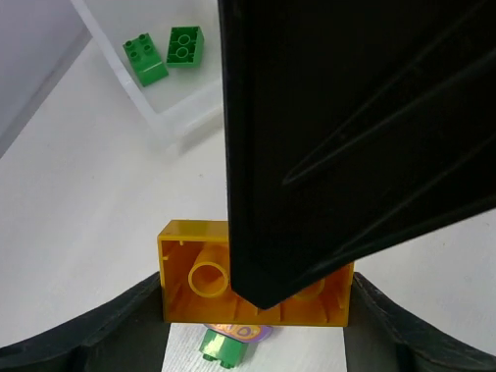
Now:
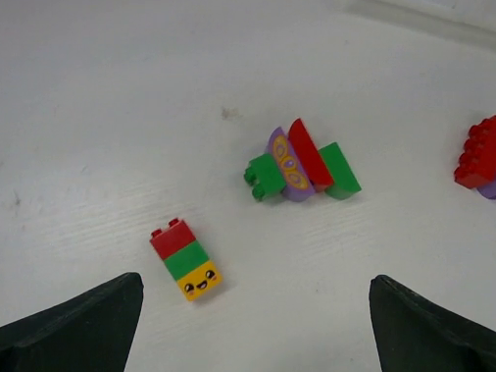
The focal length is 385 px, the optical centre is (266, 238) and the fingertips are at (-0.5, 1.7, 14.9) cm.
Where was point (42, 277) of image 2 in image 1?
out of view
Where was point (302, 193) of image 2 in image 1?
[260, 339]
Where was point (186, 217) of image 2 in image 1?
out of view
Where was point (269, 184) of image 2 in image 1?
[230, 355]
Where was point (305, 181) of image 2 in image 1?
[255, 326]
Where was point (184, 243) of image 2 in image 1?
out of view
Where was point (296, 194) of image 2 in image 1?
[257, 343]
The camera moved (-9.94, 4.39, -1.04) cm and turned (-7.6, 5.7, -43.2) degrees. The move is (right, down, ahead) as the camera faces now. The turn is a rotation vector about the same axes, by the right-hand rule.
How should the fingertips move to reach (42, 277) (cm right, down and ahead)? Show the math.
Match in image 1: out of view, so can't triangulate
Depth by eye ≈ 30.8 cm
Right of the camera ≈ -18.2 cm
Down from the camera ≈ 3.1 cm
Offset = (right, down, depth) - fingertips = (-18.2, 3.1, 30.8) - (-0.5, 1.7, 14.9) = (-17.7, 1.4, 15.9) cm
If I closed now, would that point be between the fingertips? no
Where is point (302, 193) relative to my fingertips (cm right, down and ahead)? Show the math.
Match in image 1: (260, 339)
Lens distortion: small
With the camera's turn undone = (260, 339) rotated by (7.6, -5.7, 43.2) degrees = (177, 247)
Disparity in x = 177 - 302 = -125 px
Pixels from centre = 177 - 266 = -89 px
Depth = (focal length · move right - pixels from centre · move ahead) / disparity = (385 · (-9.94) - (-89) · (-1.04)) / (-125) = (-3826.9 - 92.56) / (-125) = -3919.46 / (-125) = 31.4 cm
Right of the camera = (x - centre x) · depth / focal length = (302 - 266) · 31.4 / 385 = 2.9 cm
Down from the camera = (y - centre y) · depth / focal length = (193 - 238) · 31.4 / 385 = -3.7 cm
Offset = (right, down, depth) - fingertips = (2.9, -3.7, 31.4) - (-0.5, 1.7, 14.9) = (3.4, -5.4, 16.5) cm
If I closed now, would that point be between the fingertips? no
